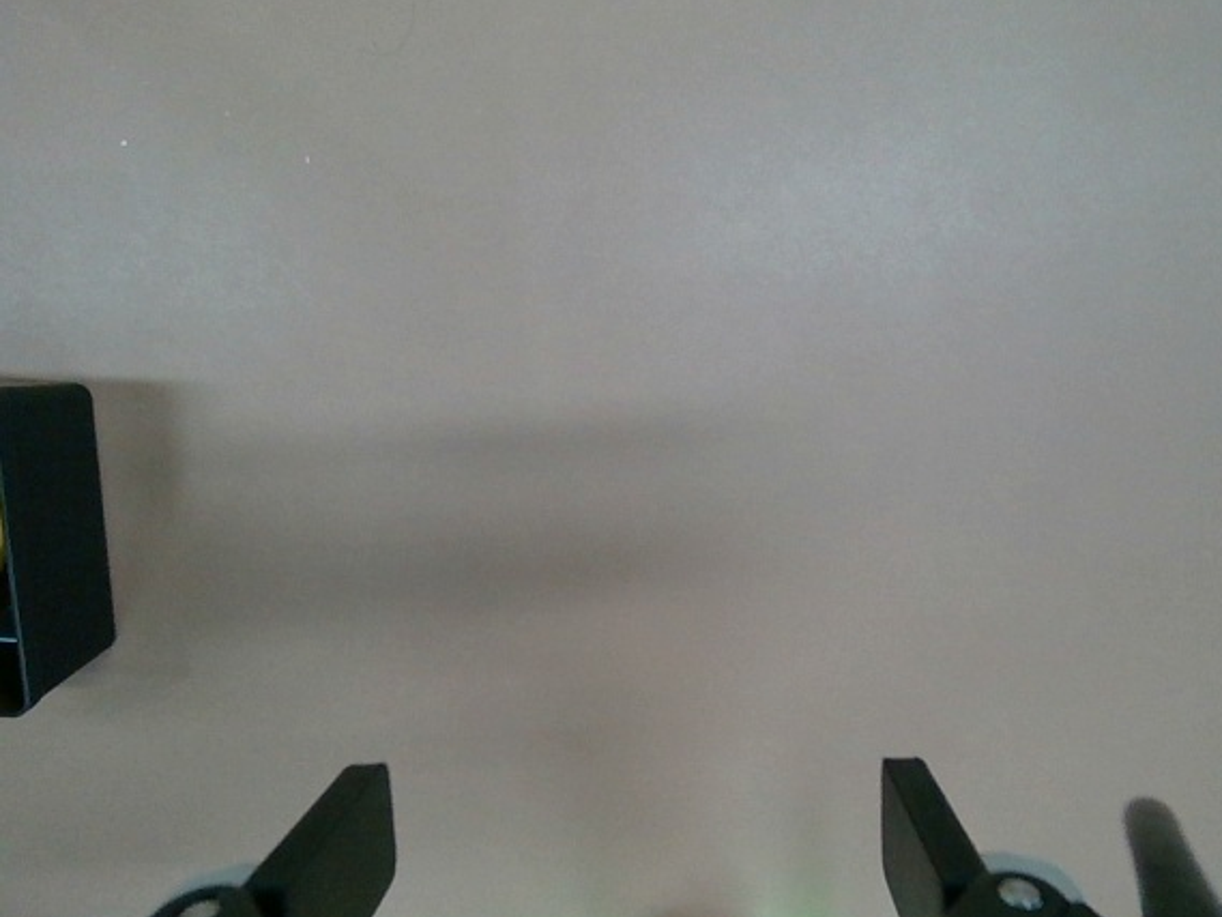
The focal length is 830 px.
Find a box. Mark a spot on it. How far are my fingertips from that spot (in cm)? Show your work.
Where the fingertips would meet: at (637, 774), depth ≈ 16.4 cm
Box: at (48, 535), depth ≈ 60.2 cm
Forward = object depth - fingertip depth = 60.2 - 16.4 = 43.8 cm
Right of the fingertips ≈ -46.1 cm
Down from the fingertips ≈ -1.3 cm
Distance = √(forward² + right² + down²) = √(43.8² + (-46.1)² + (-1.3)²) = 63.6 cm
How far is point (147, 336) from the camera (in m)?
0.652
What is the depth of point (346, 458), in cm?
66.5
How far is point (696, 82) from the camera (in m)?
0.596
